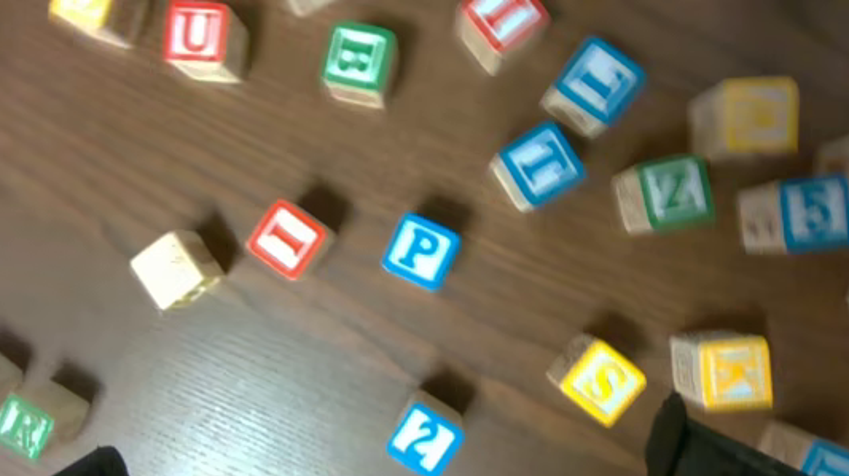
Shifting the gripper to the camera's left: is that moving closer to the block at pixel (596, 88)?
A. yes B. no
B. no

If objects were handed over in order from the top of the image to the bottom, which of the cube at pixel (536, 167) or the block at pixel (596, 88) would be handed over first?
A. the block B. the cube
A. the block

